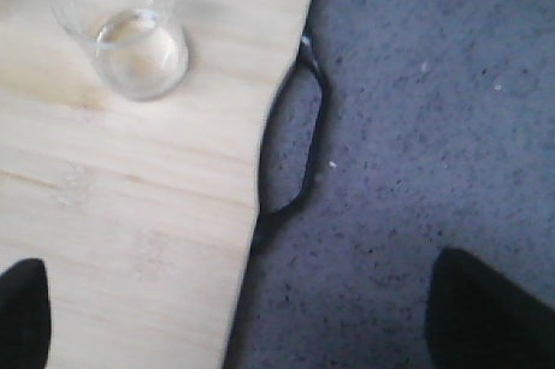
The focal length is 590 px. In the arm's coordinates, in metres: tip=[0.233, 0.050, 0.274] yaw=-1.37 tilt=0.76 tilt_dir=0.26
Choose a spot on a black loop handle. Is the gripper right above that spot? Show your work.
Black loop handle: at (295, 137)
Where the gripper would land: (267, 344)
Offset right in the picture ≈ 0.019 m
Offset up in the picture ≈ 0.097 m
Picture right, in the arm's axes = (cos(yaw), sin(yaw)) = (cos(-1.37), sin(-1.37)) = (0.199, -0.980)
Picture up, in the arm's axes = (-sin(yaw), cos(yaw)) = (0.980, 0.199)
Move = offset right · picture right + offset up · picture up = 0.019 · (0.199, -0.980) + 0.097 · (0.980, 0.199) = (0.099, 0.001) m
Goal = tip + move = (0.233, 0.050) + (0.099, 0.001) = (0.332, 0.051) m
Length of the move = √(0.099² + 0.001²) = 0.099 m
Lined up (within 0.02 m)? 0.099 ≥ 0.02, so no
